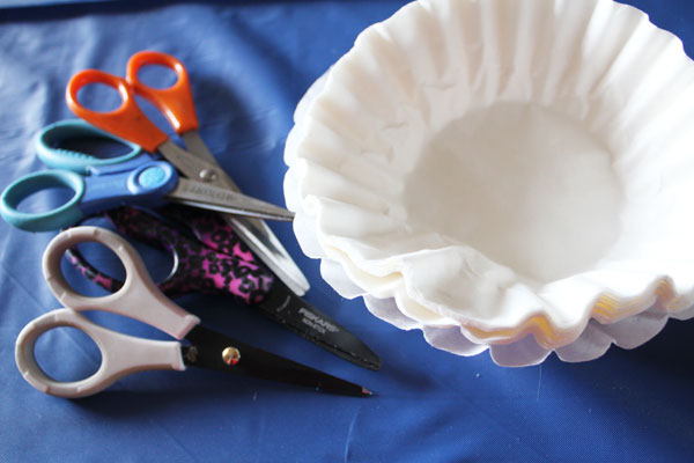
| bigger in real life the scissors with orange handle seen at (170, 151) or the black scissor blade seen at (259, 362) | the scissors with orange handle |
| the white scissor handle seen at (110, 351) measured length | 62 millimeters |
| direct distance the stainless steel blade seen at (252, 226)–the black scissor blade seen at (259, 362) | 61 millimeters |
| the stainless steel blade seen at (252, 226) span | 80 millimeters |
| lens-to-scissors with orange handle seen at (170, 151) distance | 416 millimeters |
